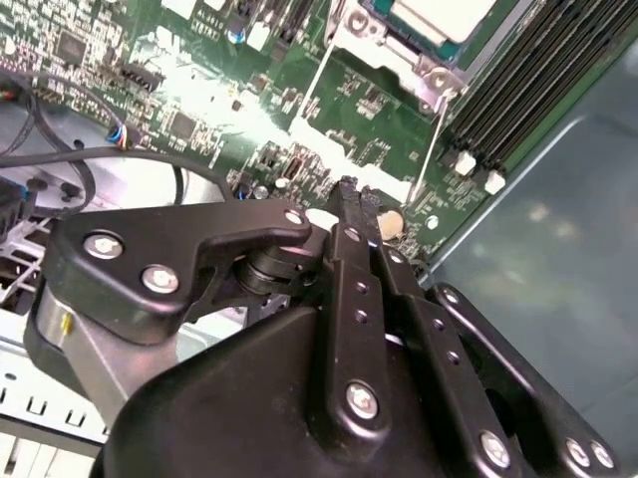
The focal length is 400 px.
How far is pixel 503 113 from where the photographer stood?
19.7 cm

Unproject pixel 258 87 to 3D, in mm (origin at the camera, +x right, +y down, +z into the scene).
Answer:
(-28, -73, 192)

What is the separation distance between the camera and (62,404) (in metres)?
0.194

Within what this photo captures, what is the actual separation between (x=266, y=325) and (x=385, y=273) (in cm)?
4.8

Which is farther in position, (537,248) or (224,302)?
(537,248)

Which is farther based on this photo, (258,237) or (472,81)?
(472,81)

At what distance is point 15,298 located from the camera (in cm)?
17.7

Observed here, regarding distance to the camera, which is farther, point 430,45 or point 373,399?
point 430,45

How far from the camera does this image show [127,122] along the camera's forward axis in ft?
0.661

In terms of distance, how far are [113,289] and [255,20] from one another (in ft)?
0.464

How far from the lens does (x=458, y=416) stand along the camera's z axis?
0.225 feet

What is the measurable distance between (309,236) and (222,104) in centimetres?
11.3

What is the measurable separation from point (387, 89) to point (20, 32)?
17.2cm

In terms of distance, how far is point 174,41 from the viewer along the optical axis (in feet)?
0.594

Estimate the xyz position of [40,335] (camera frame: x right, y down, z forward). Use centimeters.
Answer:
(-5.4, 1.9, 7.6)

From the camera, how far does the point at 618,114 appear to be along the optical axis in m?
0.173

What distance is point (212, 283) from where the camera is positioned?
3.85 inches
